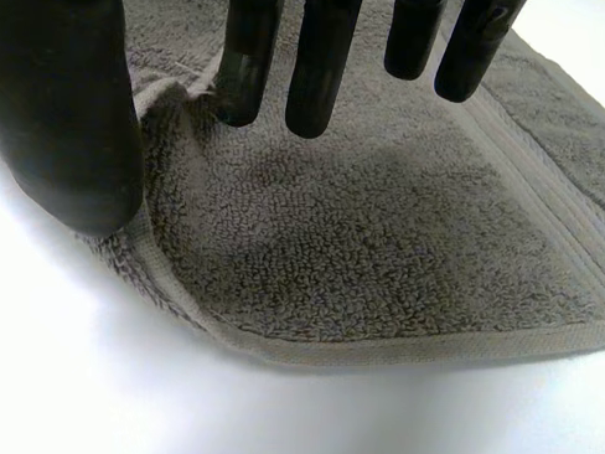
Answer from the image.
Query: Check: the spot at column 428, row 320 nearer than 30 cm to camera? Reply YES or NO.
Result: YES
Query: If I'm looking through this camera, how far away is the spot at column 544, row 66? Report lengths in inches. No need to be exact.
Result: 12 in
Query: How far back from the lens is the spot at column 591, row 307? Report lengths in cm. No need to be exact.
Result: 16 cm
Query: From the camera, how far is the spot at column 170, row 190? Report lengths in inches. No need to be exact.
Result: 6 in
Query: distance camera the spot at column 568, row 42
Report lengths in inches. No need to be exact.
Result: 15 in
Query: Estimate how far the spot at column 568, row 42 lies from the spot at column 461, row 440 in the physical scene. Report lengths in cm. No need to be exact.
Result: 35 cm
